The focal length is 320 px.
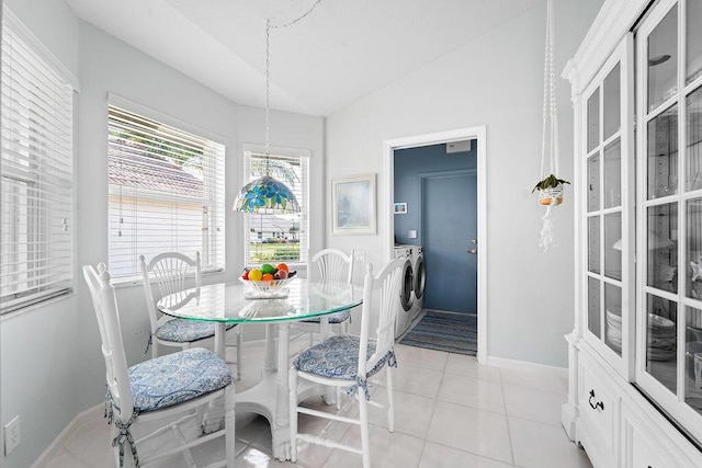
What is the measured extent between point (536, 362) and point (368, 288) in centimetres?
202

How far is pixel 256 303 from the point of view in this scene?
6.01 feet

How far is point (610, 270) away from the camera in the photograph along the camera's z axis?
143 cm

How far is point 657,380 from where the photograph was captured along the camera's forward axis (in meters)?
1.09

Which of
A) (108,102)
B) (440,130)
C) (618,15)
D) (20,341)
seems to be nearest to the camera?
(618,15)

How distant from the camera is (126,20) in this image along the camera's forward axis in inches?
79.2

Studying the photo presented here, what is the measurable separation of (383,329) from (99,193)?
201 centimetres

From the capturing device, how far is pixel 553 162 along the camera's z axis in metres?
2.42

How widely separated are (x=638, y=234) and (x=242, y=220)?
3.06m

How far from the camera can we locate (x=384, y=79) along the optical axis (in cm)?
314

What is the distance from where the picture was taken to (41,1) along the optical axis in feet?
5.32

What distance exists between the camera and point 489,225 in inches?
110

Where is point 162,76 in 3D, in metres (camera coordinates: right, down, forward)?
(-1.49, -1.25, 2.54)

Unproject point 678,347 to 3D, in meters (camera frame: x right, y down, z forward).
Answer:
(1.03, 0.36, 1.01)

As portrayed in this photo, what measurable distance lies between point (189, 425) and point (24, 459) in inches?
27.9

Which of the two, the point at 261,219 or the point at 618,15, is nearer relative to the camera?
the point at 618,15

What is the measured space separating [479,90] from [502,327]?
2.07 meters

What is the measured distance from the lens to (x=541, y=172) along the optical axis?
8.03ft

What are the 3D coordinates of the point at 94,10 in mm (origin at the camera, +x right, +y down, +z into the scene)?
(-1525, -1332, 1912)

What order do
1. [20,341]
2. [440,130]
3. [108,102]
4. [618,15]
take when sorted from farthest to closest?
[440,130]
[108,102]
[20,341]
[618,15]

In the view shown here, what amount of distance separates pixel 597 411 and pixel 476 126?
222cm

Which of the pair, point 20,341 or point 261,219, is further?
point 261,219

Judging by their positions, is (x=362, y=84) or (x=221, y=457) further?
(x=362, y=84)
